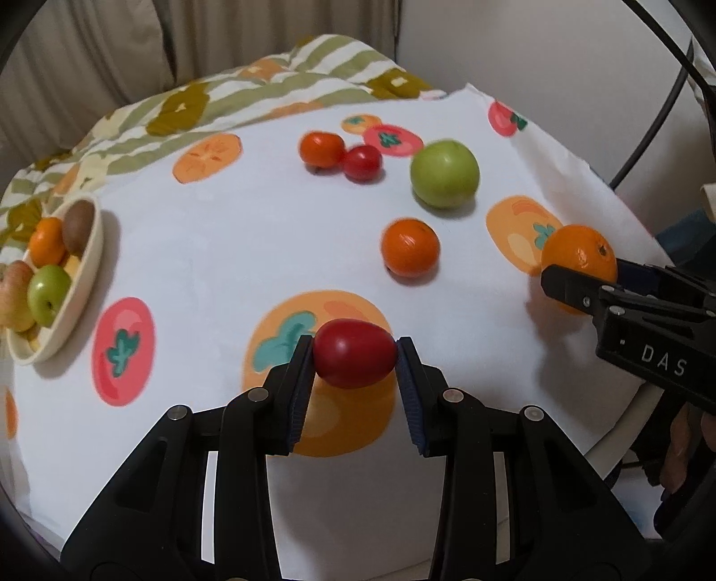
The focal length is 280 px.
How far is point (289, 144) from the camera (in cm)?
24.9
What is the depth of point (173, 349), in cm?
14.5
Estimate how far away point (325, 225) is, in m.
0.195
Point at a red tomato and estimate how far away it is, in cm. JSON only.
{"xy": [354, 354], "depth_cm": 10.1}
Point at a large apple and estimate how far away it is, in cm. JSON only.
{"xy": [443, 170], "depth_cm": 17.2}
